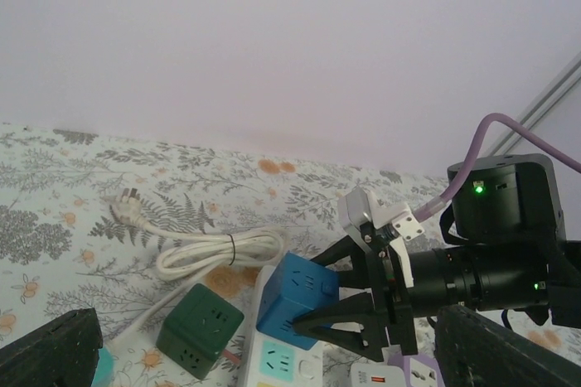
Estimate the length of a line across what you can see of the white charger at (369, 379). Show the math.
True size ~ 5.3 cm
Endpoints: (349, 379), (404, 379)
Size in pixels = 404 - 349 = 55 px
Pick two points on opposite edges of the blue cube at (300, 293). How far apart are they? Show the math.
True size ~ 8.1 cm
Endpoints: (281, 340), (314, 262)
Size in pixels = sqrt((314 - 281)**2 + (340 - 262)**2) = 85 px
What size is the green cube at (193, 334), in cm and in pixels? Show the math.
True size ~ 6.9 cm
Endpoints: (175, 361), (220, 298)
Size in pixels = sqrt((220 - 175)**2 + (361 - 298)**2) = 77 px
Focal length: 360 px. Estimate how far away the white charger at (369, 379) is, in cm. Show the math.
Depth = focal length * true size / size in pixels = 360 * 5.3 / 55 = 34.7 cm
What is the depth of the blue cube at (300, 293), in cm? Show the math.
Depth = focal length * true size / size in pixels = 360 * 8.1 / 85 = 34.3 cm
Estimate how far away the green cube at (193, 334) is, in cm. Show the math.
Depth = focal length * true size / size in pixels = 360 * 6.9 / 77 = 32.3 cm
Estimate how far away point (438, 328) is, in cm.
9.3
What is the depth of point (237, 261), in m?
0.434
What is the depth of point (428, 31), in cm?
55.9
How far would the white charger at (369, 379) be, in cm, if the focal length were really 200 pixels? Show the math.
Depth = focal length * true size / size in pixels = 200 * 5.3 / 55 = 19.3 cm
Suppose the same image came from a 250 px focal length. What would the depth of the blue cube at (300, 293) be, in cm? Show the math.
Depth = focal length * true size / size in pixels = 250 * 8.1 / 85 = 23.8 cm
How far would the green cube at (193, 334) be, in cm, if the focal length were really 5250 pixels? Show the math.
Depth = focal length * true size / size in pixels = 5250 * 6.9 / 77 = 470.5 cm
